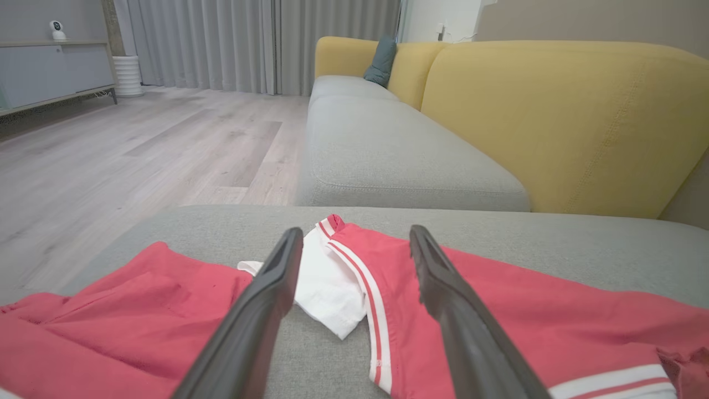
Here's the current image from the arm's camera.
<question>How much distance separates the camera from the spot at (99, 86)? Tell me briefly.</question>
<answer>The spot at (99, 86) has a depth from the camera of 207.8 centimetres.</answer>
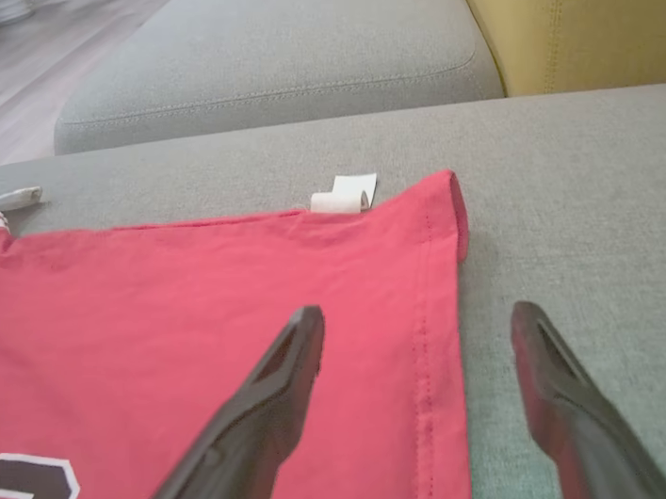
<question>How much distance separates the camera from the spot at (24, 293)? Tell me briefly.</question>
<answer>The spot at (24, 293) has a depth from the camera of 25.8 centimetres.</answer>
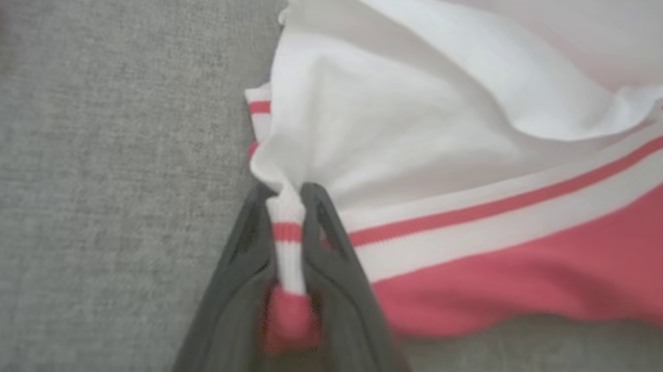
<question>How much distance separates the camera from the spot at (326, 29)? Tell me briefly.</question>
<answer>The spot at (326, 29) has a depth from the camera of 11.7 centimetres.</answer>
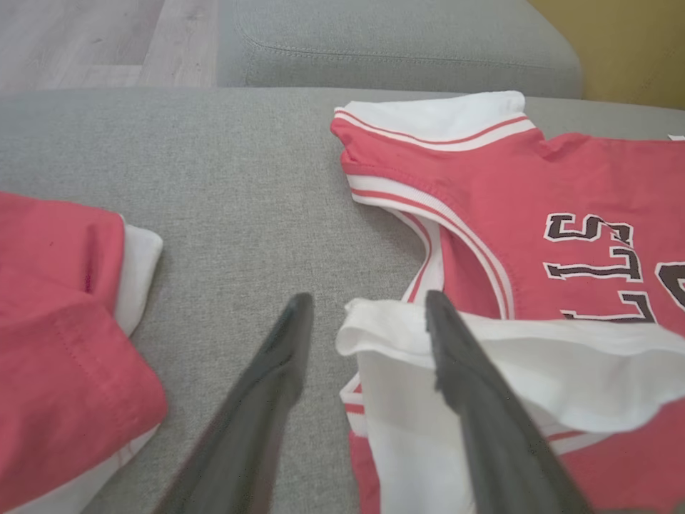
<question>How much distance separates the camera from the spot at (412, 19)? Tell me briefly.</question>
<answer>The spot at (412, 19) has a depth from the camera of 47.6 centimetres.</answer>
